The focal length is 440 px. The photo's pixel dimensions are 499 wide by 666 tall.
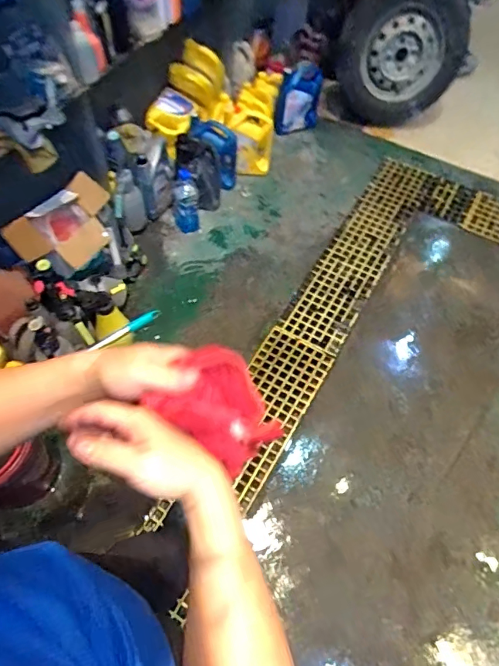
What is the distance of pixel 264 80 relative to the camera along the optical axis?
2.37 metres

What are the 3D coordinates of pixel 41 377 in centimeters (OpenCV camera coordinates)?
(-20.1, 4.3, 40.5)

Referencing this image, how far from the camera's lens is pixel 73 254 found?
1.49 meters

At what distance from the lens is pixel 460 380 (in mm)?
1750

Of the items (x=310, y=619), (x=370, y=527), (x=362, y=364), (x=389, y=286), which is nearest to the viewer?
(x=310, y=619)

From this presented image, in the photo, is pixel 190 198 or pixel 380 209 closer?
pixel 190 198

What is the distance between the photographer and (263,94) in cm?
242.3

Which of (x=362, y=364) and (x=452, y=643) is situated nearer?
(x=452, y=643)

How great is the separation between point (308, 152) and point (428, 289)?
36.50 inches

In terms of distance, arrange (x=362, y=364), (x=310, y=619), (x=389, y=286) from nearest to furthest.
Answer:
(x=310, y=619)
(x=362, y=364)
(x=389, y=286)

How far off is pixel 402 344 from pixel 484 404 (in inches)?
14.64

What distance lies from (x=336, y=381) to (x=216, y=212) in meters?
0.94

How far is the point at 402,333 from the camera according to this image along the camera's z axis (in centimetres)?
183.5

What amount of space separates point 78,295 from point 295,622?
1242mm

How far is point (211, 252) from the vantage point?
1951 mm

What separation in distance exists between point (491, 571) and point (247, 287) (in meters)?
1.30

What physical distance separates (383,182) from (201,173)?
0.93 metres

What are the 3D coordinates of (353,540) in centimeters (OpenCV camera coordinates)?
(33.2, 66.5, 136.5)

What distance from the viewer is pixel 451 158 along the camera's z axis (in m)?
2.56

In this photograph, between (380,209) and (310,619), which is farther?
(380,209)

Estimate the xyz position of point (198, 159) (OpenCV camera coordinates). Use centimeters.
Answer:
(-22.6, -74.2, 194.3)

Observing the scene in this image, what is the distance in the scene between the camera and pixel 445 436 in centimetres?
162.6

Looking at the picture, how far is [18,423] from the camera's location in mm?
401
